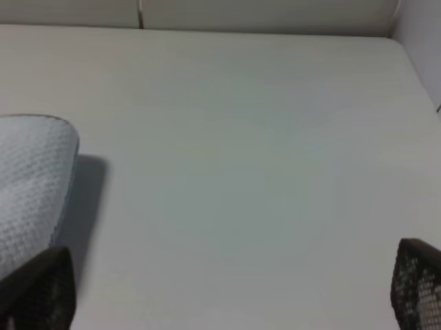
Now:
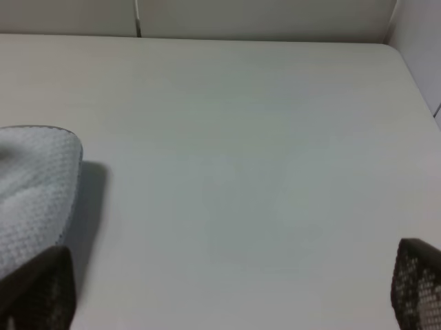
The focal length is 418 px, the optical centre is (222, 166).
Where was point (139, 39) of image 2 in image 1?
[141, 31]
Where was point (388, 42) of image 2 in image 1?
[392, 36]
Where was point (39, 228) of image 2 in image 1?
[35, 223]
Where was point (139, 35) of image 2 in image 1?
[141, 26]
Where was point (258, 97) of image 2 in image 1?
[259, 90]
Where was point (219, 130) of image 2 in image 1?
[219, 123]
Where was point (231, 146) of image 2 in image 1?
[230, 140]
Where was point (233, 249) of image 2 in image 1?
[231, 245]
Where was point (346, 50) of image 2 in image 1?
[350, 44]
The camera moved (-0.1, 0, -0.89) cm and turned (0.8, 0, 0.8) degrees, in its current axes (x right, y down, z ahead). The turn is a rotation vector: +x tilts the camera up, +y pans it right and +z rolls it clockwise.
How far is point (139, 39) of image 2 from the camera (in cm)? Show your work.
In image 1: (141, 31)
Lens distortion: small
Without the rotation = (141, 31) rotated by (-0.8, 0, -0.8) degrees = (140, 39)
Disparity in x = 140 - 139 = 1 px, too small to triangulate
Depth ≈ 65.9 cm
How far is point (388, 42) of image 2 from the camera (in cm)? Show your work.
In image 1: (392, 36)
Lens distortion: small
Without the rotation = (392, 36) rotated by (-0.8, 0, -0.8) degrees = (389, 40)
Disparity in y = 40 - 42 = -2 px, too small to triangulate
Depth ≈ 71.6 cm
